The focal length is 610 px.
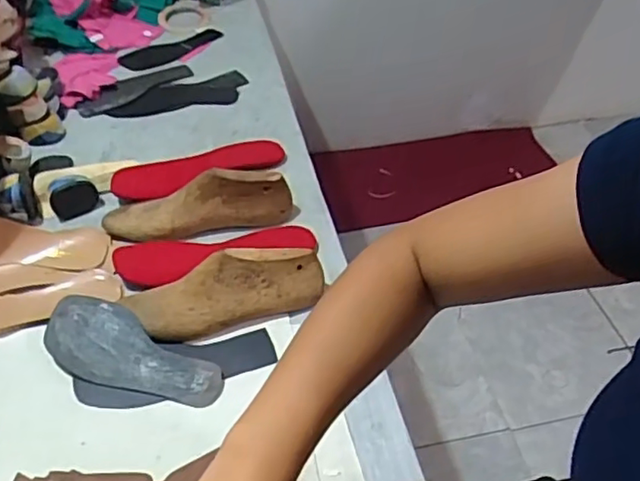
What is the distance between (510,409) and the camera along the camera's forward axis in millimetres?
1485

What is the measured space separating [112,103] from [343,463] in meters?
0.750

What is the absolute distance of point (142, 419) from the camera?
23.97 inches

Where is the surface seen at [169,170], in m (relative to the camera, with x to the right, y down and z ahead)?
(-0.226, -0.104, 0.916)

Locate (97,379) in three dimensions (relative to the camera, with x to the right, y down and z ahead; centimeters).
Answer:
(-23.2, 14.5, 63.8)

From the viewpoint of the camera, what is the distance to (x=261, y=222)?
810mm

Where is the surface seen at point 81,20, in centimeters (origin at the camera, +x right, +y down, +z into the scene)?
(-47.6, -44.0, 122.0)

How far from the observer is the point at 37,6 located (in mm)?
1335

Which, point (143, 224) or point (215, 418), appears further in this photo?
point (143, 224)

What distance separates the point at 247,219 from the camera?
803 millimetres

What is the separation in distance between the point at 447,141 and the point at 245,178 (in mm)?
1659

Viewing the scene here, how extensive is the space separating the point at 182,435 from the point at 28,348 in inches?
8.30

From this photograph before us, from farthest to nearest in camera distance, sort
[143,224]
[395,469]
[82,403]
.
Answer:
[143,224] → [82,403] → [395,469]

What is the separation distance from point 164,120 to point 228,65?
8.00 inches

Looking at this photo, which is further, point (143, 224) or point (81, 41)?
point (81, 41)

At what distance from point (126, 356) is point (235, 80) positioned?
2.016ft

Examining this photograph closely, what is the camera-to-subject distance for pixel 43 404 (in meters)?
0.620

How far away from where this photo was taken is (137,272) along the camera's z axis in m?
0.730

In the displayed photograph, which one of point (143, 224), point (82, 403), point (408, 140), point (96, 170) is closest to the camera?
point (82, 403)

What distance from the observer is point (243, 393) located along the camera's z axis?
0.623 m

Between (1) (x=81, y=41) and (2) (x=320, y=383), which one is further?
(1) (x=81, y=41)

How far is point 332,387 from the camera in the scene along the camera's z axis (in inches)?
14.45

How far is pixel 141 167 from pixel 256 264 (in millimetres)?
334
